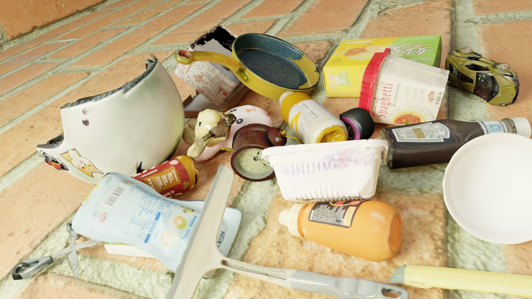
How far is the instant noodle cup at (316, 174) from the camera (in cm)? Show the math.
Opposite edges: (261, 157), (388, 148)
Physical span ≈ 15.7 cm
Apparent span = √((388 - 261)² + (157 - 148)²) = 127 px
Focal length ≈ 380 px
Distance = focal length · physical span / apparent span = 380 · 15.7 / 127 = 47.0 cm
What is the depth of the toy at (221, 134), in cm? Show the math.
Opposite edges: (186, 155), (268, 116)
Physical span ≈ 16.9 cm
Apparent span = √((268 - 186)² + (155 - 116)²) = 91 px
Distance = focal length · physical span / apparent span = 380 · 16.9 / 91 = 70.6 cm
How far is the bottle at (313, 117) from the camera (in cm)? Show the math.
Opposite edges: (283, 93), (345, 140)
Physical span ≈ 13.6 cm
Apparent span = √((345 - 283)² + (140 - 93)²) = 78 px
Distance = focal length · physical span / apparent span = 380 · 13.6 / 78 = 66.3 cm
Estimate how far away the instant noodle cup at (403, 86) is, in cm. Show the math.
Opposite edges: (362, 79), (441, 103)
Physical span ≈ 13.8 cm
Apparent span = √((441 - 362)² + (103 - 79)²) = 83 px
Distance = focal length · physical span / apparent span = 380 · 13.8 / 83 = 63.2 cm
